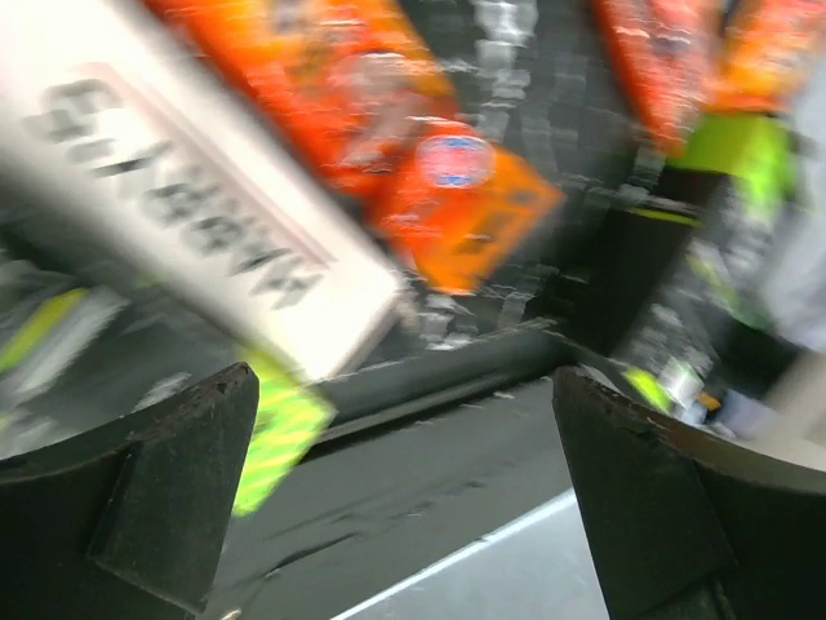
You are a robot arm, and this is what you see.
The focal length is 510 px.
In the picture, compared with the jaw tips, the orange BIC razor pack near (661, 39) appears higher.
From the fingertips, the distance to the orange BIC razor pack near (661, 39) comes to 25.3 cm.
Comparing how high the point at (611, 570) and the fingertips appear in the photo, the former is lower.
